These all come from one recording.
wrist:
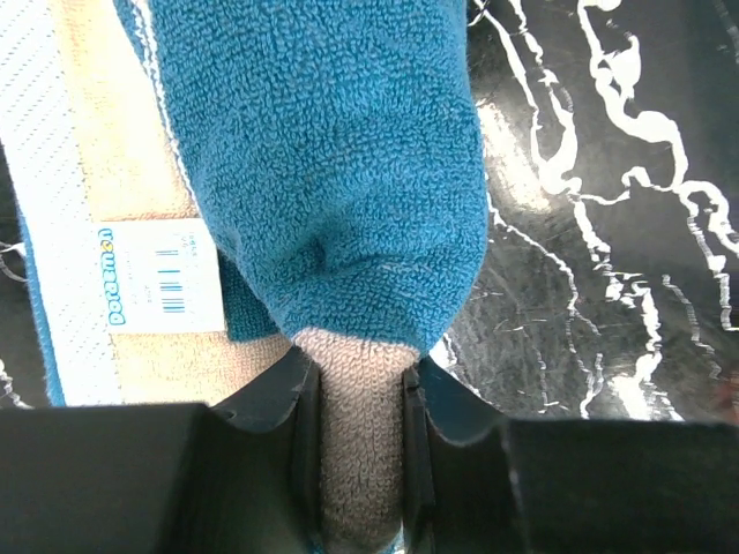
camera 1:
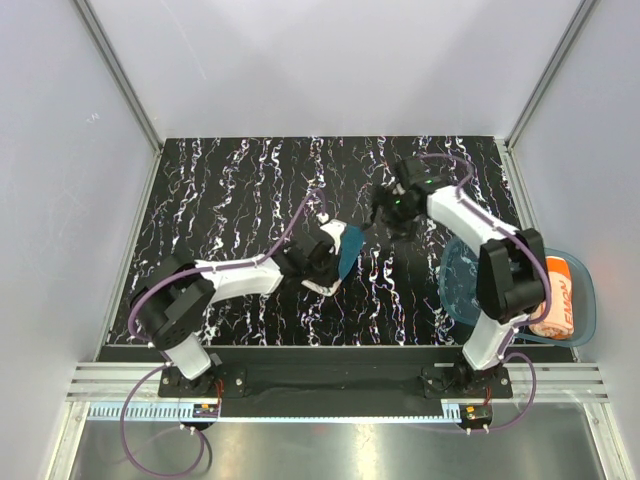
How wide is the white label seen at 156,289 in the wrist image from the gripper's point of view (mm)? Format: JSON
{"result_mm": 36}

